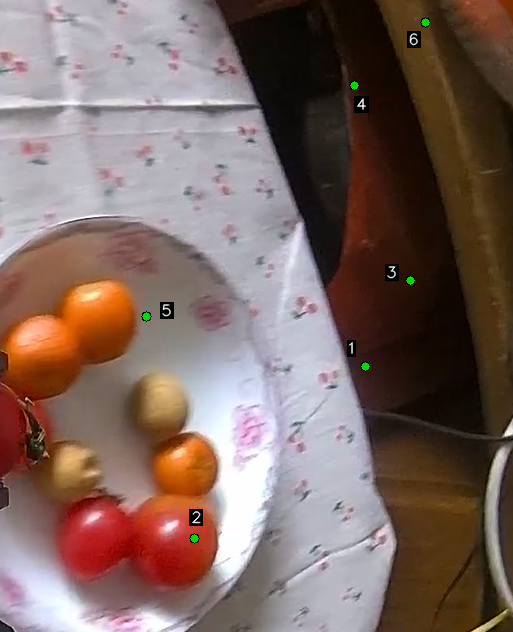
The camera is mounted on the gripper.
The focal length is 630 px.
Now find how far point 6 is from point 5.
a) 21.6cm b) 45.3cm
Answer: a
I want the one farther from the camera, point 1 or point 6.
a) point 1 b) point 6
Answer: a
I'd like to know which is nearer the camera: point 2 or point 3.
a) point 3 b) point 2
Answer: b
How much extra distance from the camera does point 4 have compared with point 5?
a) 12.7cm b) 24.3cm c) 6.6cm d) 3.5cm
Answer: a
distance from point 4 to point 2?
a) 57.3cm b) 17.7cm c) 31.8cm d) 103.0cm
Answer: c
